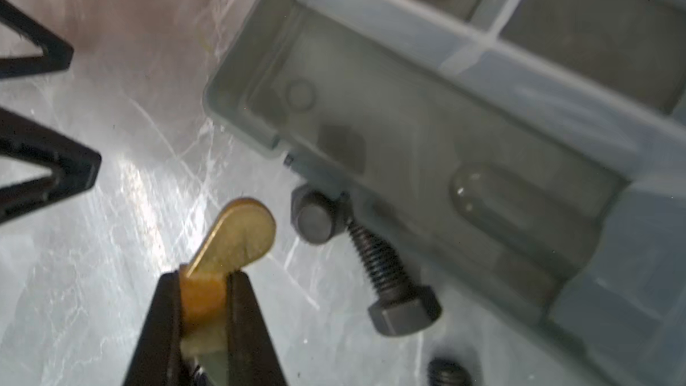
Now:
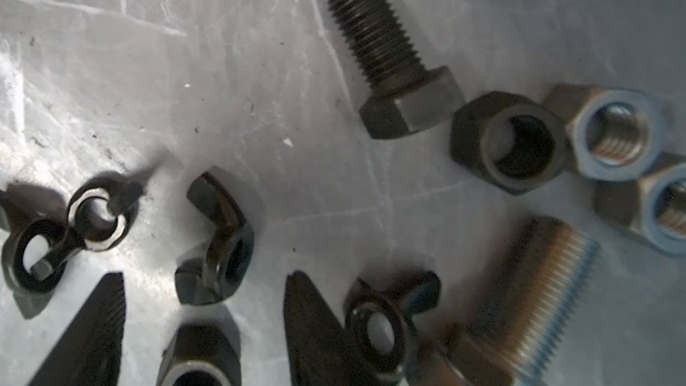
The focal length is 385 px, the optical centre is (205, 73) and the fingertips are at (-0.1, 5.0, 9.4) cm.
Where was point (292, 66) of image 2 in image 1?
[384, 381]
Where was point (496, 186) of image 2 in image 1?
out of view
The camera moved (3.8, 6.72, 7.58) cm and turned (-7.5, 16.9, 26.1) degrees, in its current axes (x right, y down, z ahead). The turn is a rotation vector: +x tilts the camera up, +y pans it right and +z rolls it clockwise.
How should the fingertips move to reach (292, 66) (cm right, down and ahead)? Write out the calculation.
Match in image 1: (384, 381)
Lens distortion: small, but non-square pixels can throw off triangulation
Estimated depth ≈ 12.0 cm
Right of the camera = (x - centre x) · depth / focal length = (292 - 205) · 12.0 / 385 = 2.7 cm
Down from the camera = (y - centre y) · depth / focal length = (66 - 73) · 12.0 / 385 = -0.2 cm
From the fingertips = (right, down, depth) - fingertips = (2.7, -0.2, 12.0) - (-0.1, 5.0, 9.4) = (2.8, -5.2, 2.6) cm
Between the fingers? no
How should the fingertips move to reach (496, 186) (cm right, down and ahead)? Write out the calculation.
Match in image 1: out of view, so can't triangulate
Estimated depth ≈ 10.7 cm
Right of the camera ≈ 8.1 cm
Down from the camera ≈ 2.9 cm
From the fingertips = (right, down, depth) - fingertips = (8.1, 2.9, 10.7) - (-0.1, 5.0, 9.4) = (8.2, -2.1, 1.3) cm
Between the fingers? no
